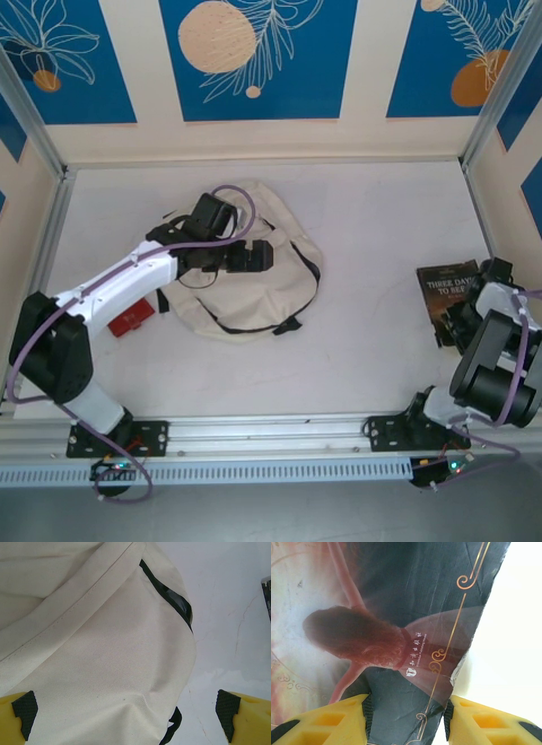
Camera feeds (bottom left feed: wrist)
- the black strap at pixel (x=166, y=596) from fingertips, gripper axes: 5.7 cm right, 0.3 cm up, 18.1 cm forward.
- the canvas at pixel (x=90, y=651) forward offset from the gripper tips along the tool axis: 7.9 cm.
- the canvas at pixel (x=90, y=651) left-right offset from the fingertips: 3.3 cm left.
